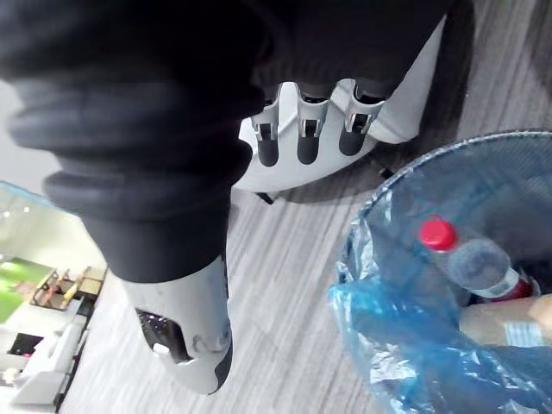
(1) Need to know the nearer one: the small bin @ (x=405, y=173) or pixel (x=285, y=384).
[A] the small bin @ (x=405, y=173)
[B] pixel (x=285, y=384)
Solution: [A] the small bin @ (x=405, y=173)
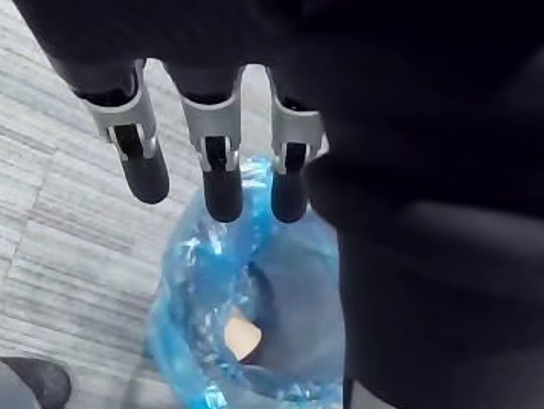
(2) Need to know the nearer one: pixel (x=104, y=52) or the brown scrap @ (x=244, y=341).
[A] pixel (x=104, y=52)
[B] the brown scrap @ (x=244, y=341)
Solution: [A] pixel (x=104, y=52)
